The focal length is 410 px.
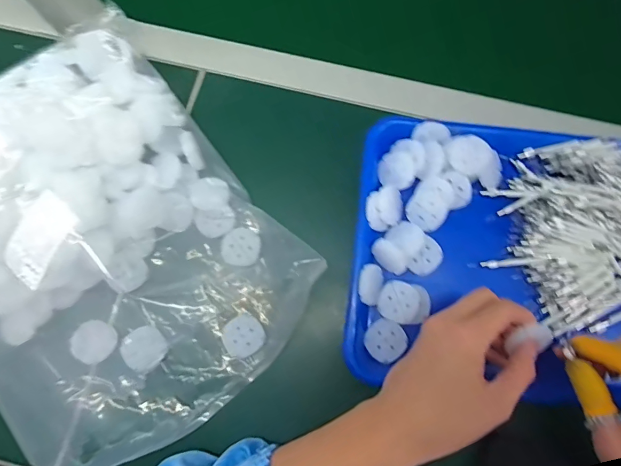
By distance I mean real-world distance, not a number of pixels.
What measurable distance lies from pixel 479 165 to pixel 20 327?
0.432 metres

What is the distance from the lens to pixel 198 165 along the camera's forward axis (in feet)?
1.335

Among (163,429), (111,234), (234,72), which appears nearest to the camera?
(163,429)

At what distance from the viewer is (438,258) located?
14.81 inches

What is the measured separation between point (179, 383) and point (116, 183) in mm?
188

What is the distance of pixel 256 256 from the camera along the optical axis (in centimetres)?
39.7

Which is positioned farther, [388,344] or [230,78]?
[230,78]

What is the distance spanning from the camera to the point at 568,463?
326mm

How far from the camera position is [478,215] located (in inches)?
15.26

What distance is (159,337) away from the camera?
39.3 centimetres

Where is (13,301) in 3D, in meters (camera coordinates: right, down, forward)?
(-0.248, 0.058, 0.381)

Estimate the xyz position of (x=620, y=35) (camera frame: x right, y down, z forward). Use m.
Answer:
(0.513, -0.328, 0.628)

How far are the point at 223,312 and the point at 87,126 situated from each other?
0.200 metres

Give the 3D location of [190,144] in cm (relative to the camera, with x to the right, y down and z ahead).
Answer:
(-10.9, -8.3, 40.0)

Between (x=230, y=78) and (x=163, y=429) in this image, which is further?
(x=230, y=78)

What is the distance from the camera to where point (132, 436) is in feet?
1.154

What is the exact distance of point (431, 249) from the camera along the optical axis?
0.378m

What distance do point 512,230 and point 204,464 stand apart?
13.00 inches

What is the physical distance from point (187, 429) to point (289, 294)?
0.146 m

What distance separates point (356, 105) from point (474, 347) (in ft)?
0.913

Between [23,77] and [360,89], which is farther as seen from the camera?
[360,89]

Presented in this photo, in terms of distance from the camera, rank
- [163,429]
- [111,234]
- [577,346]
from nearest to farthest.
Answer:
1. [577,346]
2. [163,429]
3. [111,234]

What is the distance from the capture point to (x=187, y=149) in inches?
15.67
